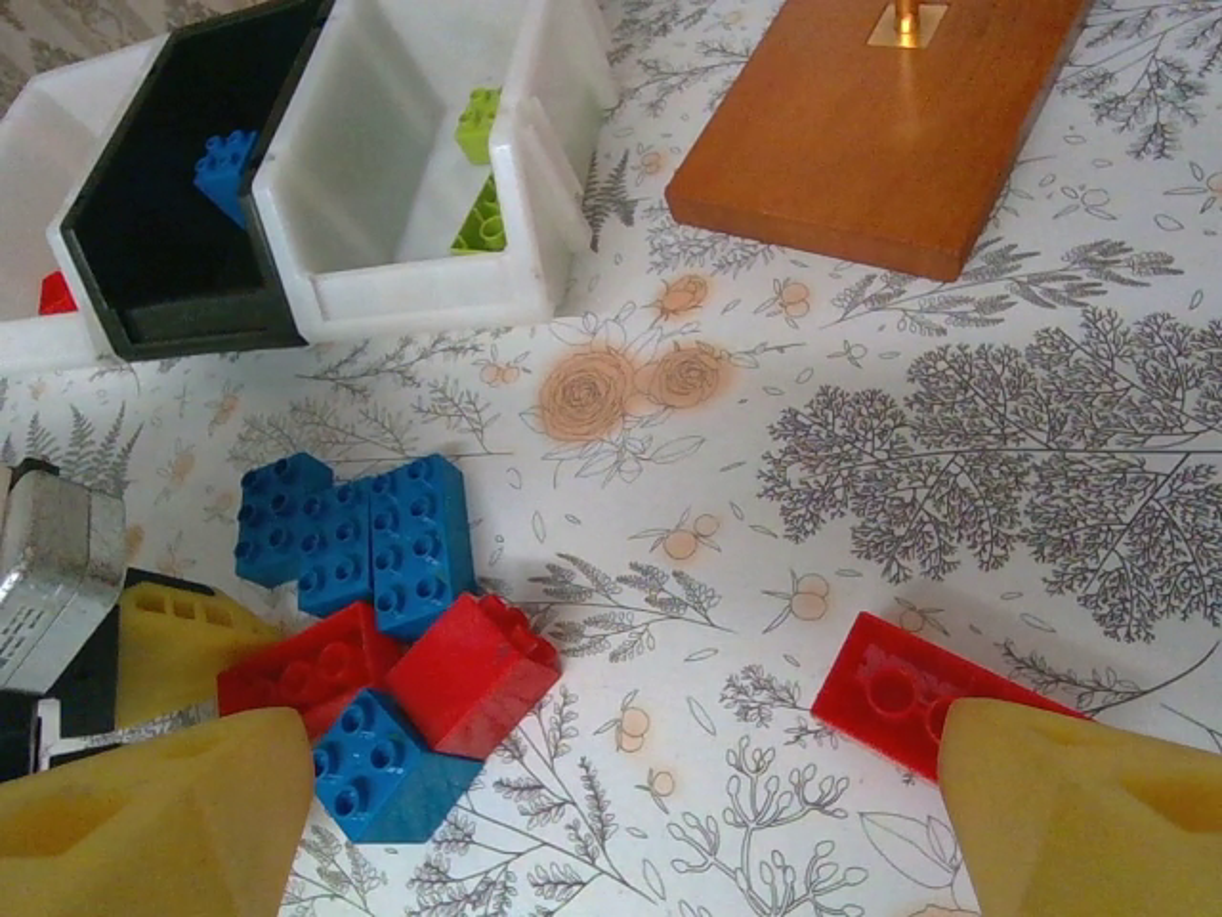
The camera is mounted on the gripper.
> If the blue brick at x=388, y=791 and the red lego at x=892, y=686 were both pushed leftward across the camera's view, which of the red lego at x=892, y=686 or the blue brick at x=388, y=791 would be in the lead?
The blue brick
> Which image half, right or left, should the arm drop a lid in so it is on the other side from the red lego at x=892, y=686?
Left
